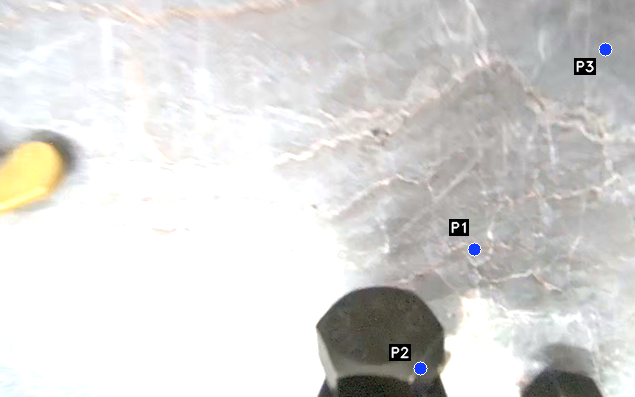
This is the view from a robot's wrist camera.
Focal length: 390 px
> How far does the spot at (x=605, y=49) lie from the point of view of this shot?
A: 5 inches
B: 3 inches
B: 3 inches
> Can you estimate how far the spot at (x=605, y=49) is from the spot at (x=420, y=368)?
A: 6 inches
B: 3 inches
B: 3 inches
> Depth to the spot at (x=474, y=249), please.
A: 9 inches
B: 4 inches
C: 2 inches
B: 4 inches
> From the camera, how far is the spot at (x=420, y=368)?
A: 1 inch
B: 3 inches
B: 3 inches
